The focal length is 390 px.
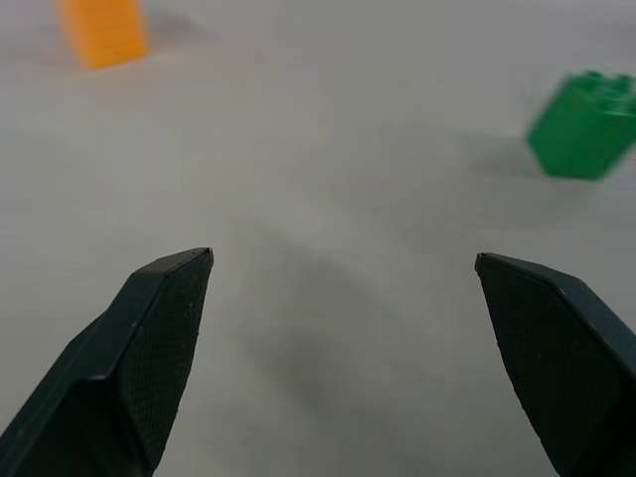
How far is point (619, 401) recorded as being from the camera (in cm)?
5.8

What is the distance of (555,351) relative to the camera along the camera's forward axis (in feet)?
0.23

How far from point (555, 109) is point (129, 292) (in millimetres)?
210

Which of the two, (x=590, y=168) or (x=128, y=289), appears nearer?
(x=128, y=289)

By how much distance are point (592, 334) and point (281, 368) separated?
7.5cm

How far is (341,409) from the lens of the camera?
10.3 centimetres

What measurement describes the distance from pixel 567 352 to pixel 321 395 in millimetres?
62

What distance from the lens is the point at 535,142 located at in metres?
0.20

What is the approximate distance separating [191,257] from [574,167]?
18.9 centimetres

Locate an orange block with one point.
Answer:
(102, 33)

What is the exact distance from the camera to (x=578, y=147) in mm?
182

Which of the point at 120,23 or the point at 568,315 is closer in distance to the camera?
the point at 568,315

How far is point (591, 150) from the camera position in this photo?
182 mm

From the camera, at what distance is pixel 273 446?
0.09 meters

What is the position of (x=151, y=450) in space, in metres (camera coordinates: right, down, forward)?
(-0.028, 0.036, 0.065)

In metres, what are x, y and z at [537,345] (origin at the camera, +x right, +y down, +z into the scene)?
(0.042, 0.020, 0.074)

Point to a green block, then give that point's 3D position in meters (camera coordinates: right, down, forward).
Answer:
(583,126), at (0.121, -0.052, 0.177)

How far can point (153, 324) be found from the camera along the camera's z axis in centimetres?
6.6

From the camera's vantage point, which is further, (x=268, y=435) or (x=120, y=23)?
(x=120, y=23)
